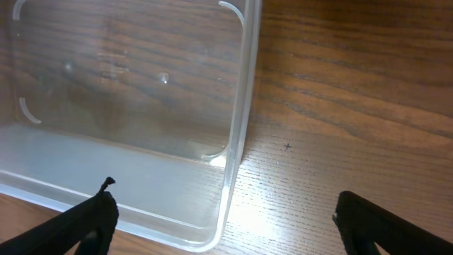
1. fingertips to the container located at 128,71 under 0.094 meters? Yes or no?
no
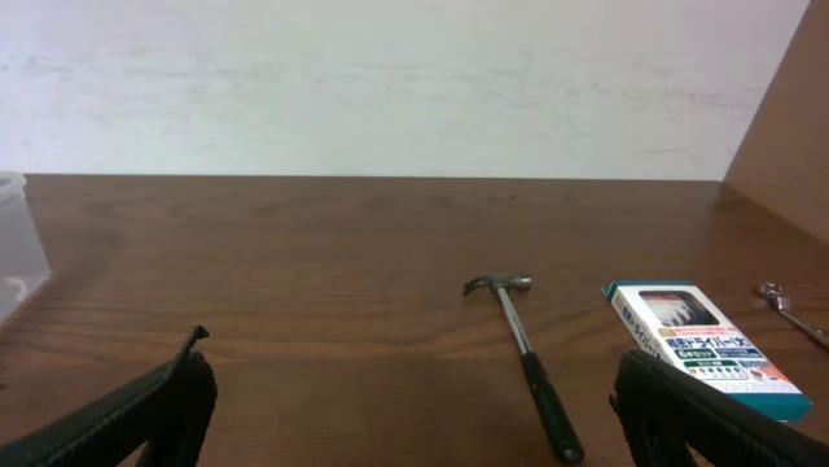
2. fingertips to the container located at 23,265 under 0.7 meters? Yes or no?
yes
